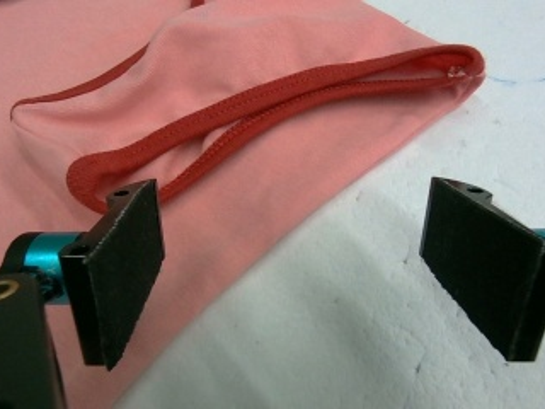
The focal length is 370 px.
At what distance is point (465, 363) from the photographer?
109 millimetres

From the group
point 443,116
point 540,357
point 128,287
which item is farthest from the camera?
point 443,116

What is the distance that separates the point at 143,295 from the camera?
8.4 cm

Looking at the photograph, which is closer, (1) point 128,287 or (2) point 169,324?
(1) point 128,287

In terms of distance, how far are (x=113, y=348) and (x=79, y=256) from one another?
2.0 cm

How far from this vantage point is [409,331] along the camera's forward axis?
113mm

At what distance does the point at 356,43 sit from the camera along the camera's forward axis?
0.18 m

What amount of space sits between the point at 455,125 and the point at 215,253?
0.12 meters

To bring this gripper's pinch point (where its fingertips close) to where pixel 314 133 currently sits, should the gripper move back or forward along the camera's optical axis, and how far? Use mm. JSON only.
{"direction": "forward", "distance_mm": 36}

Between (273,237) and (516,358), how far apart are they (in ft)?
0.24

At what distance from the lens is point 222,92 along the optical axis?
0.15m

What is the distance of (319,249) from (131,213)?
67mm

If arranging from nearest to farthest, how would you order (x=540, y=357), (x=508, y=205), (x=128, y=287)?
1. (x=128, y=287)
2. (x=540, y=357)
3. (x=508, y=205)

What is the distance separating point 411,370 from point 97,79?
15.1 cm

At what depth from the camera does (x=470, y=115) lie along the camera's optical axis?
0.537 feet

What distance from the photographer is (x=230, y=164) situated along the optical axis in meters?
0.14

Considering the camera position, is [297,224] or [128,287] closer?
[128,287]

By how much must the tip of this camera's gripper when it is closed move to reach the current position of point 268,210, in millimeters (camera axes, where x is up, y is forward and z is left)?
(4, 16, 5)

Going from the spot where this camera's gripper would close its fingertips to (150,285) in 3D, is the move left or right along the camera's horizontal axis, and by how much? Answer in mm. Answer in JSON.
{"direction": "left", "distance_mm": 36}

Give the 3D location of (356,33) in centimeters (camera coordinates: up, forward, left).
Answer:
(8.2, 18.0, -4.0)

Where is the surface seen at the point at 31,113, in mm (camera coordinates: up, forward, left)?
(33, 128, 87)

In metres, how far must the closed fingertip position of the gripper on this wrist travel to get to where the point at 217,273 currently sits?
0.03

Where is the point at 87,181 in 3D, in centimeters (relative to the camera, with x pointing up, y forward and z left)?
(0.7, 11.0, 5.7)

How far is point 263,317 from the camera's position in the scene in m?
0.11

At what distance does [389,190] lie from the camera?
0.14 meters

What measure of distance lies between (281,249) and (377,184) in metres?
0.05

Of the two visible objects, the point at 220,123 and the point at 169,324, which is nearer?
the point at 169,324
